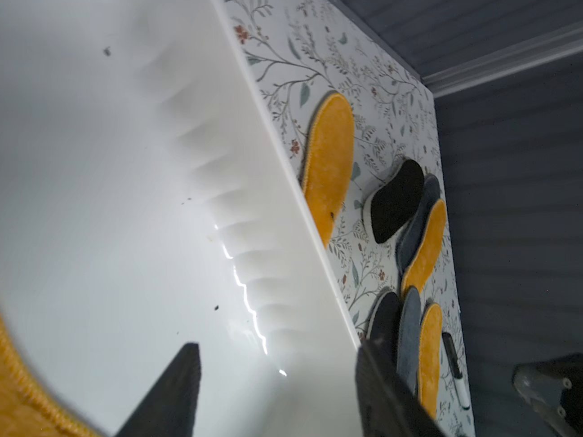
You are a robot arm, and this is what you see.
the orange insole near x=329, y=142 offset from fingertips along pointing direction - 0.253 metres
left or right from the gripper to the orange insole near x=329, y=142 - Right
